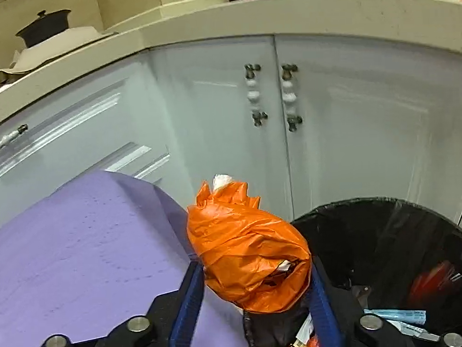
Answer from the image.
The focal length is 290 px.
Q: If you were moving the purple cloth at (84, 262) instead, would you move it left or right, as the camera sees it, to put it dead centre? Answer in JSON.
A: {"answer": "right"}
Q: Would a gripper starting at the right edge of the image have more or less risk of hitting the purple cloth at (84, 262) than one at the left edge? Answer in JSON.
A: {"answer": "less"}
